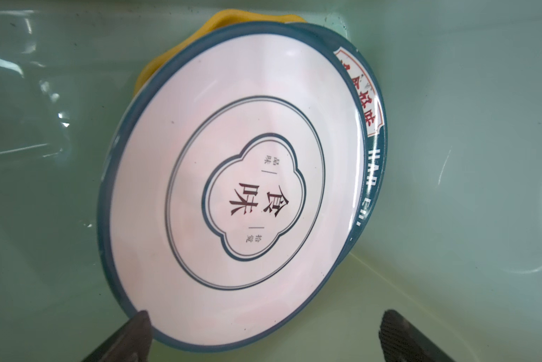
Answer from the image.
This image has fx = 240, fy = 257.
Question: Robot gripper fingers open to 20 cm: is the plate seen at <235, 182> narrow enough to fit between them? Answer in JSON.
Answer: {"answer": true}

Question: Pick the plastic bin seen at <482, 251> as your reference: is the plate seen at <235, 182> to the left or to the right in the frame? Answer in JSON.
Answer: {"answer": "left"}

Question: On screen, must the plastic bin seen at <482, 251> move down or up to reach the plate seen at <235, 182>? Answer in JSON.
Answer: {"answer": "up"}

